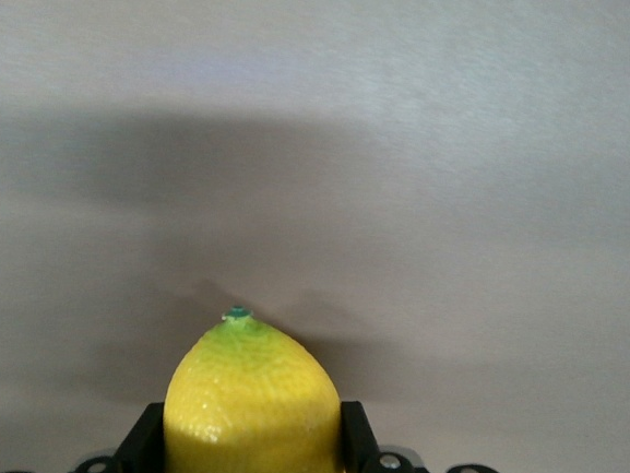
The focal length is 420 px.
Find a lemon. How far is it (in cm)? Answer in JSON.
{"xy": [252, 420], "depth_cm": 12.3}
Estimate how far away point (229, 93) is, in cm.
14.0
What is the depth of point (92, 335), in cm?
17.5
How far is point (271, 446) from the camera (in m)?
0.122
